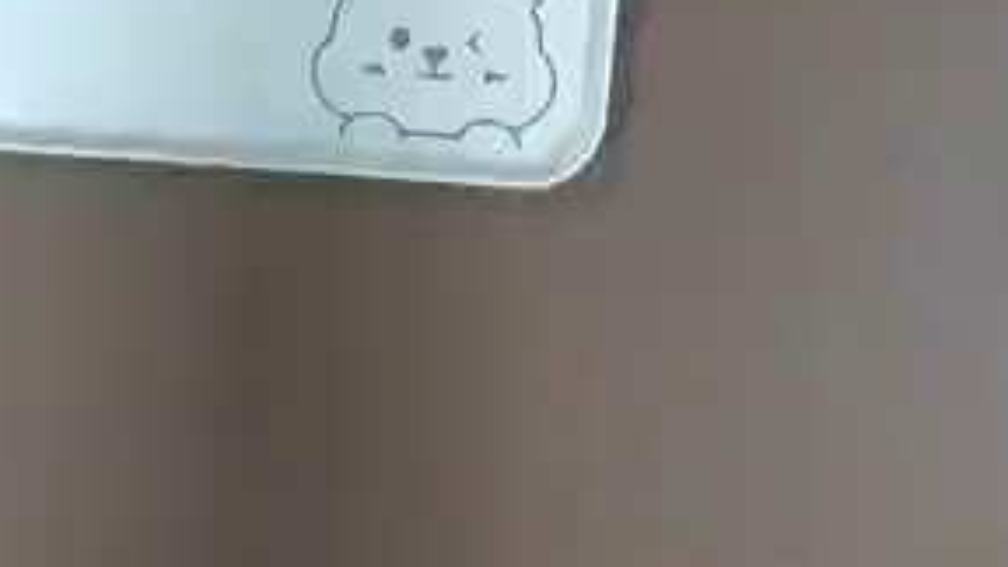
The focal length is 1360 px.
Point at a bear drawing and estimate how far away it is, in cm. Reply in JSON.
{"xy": [432, 54], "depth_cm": 57.4}
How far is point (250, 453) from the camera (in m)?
0.62
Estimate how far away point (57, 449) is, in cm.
62.0
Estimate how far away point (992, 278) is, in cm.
58.8
